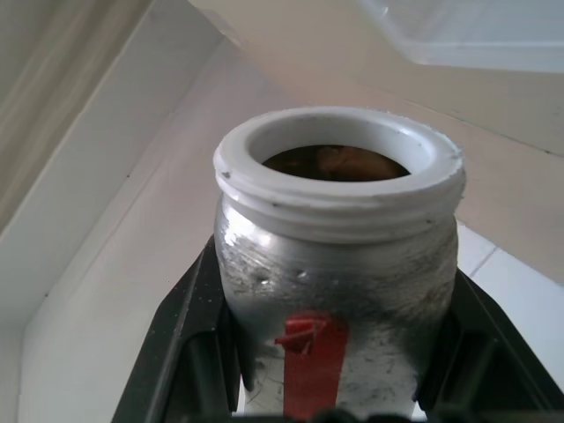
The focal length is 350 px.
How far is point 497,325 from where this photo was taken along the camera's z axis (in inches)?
2.45

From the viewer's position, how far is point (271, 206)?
0.05 m

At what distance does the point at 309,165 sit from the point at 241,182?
21mm

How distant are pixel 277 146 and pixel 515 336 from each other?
0.183ft

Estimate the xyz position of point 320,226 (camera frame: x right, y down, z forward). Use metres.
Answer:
(0.006, 0.002, 0.052)

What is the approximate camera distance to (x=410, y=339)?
0.06m

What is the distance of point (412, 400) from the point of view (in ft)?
0.23

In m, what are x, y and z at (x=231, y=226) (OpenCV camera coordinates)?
(-0.009, 0.002, 0.060)

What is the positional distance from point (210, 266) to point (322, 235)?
0.100 ft

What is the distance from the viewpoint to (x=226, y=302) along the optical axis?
0.07 meters

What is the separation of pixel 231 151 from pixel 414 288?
39 millimetres

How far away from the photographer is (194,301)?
0.06 meters

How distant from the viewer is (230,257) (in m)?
0.06

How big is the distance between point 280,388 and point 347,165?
46mm

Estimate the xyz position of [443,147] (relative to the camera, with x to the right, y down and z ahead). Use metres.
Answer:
(0.029, -0.012, 0.062)

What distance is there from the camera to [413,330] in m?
0.06

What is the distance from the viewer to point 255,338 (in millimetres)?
63

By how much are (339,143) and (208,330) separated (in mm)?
43
